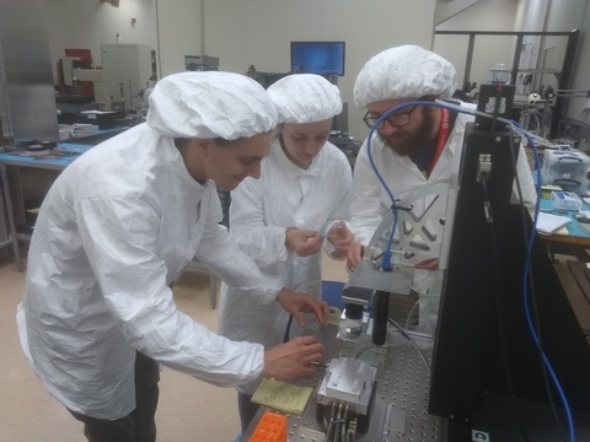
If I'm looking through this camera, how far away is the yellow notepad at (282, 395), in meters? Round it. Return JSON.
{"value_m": 1.32}
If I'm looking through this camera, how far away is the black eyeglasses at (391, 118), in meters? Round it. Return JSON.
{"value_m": 1.86}
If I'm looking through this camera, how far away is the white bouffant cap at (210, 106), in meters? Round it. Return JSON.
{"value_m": 1.35}
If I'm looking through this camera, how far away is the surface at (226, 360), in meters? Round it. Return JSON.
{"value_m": 1.35}
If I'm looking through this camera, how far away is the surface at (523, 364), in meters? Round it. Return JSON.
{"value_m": 1.29}
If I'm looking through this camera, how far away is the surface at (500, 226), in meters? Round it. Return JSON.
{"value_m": 1.19}
